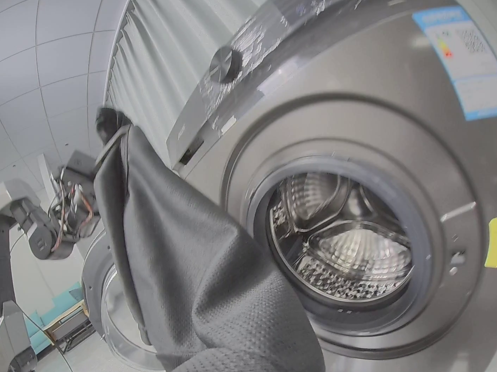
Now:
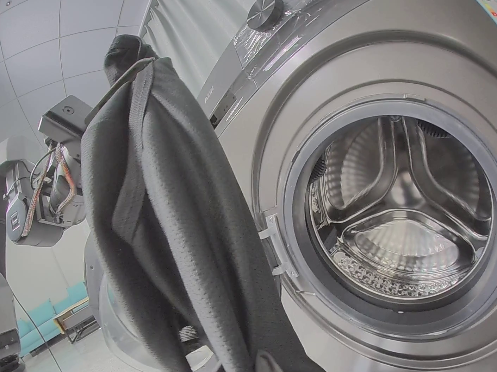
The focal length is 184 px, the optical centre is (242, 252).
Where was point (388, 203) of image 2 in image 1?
[346, 214]
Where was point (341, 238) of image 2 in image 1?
[307, 244]
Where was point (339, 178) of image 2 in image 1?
[303, 192]
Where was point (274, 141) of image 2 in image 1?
[237, 179]
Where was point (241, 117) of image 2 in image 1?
[209, 157]
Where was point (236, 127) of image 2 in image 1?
[205, 165]
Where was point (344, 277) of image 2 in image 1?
[303, 283]
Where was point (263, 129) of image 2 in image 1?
[227, 169]
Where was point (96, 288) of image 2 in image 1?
[96, 304]
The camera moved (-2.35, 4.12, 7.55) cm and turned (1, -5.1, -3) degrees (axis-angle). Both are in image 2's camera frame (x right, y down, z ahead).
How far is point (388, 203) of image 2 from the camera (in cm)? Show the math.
Match in image 1: (346, 214)
Lens distortion: too large to triangulate
Depth ≈ 37.8 cm
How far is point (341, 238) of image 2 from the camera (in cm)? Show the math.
Match in image 1: (307, 244)
Lens distortion: too large to triangulate
Depth ≈ 54.2 cm
